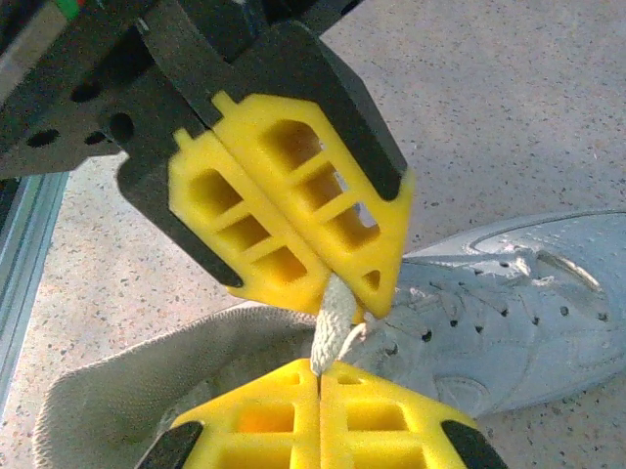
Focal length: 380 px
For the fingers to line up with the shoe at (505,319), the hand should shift 2.8 inches right.
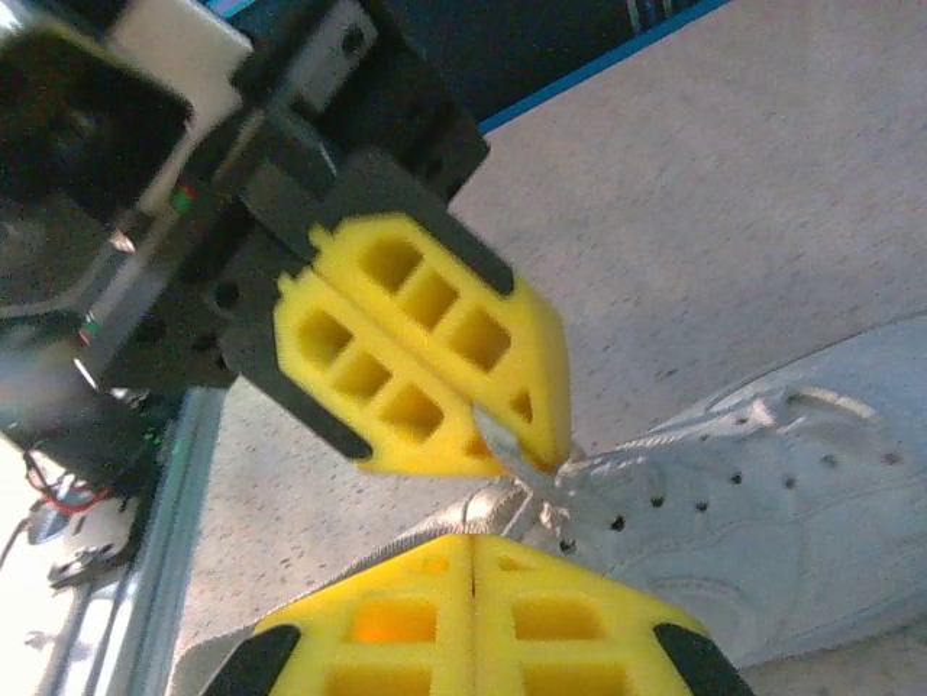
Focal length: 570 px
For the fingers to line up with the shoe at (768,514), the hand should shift 3.1 inches right.
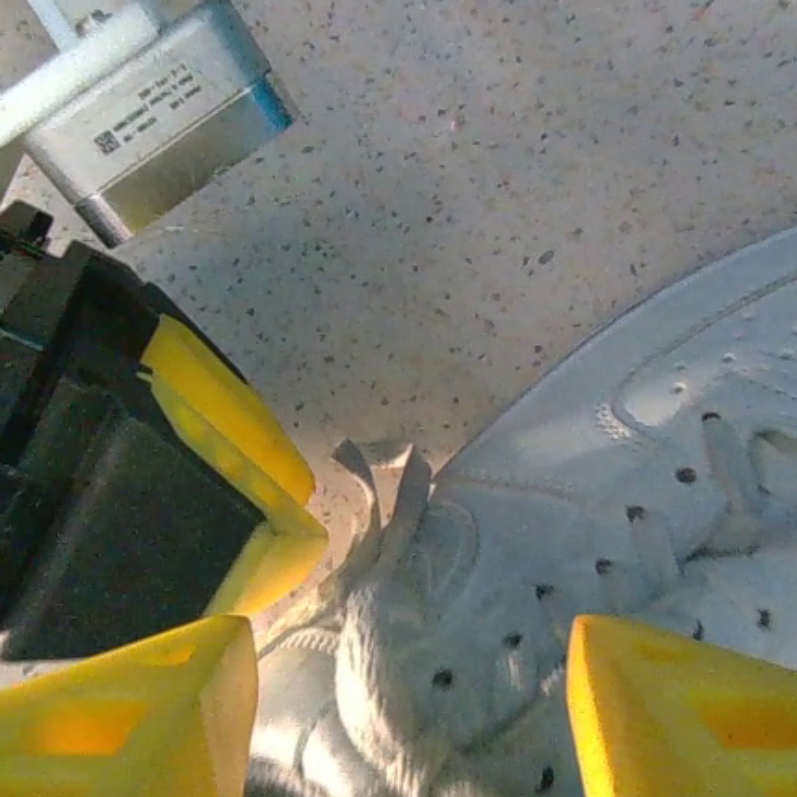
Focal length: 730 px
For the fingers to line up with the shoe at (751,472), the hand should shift 2.7 inches right.
